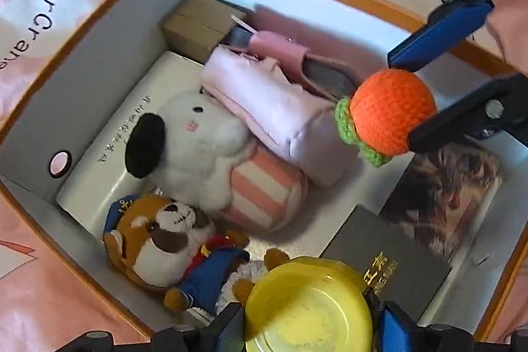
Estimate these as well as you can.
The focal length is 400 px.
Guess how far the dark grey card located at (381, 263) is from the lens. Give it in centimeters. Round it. 24 cm.
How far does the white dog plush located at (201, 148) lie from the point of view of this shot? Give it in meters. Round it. 0.23 m.
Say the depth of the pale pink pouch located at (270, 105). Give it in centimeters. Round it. 22 cm.
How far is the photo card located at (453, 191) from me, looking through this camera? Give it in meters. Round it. 0.26 m.
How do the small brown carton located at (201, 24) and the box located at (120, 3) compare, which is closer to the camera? The box.
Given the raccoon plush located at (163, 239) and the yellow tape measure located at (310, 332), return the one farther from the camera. The raccoon plush.
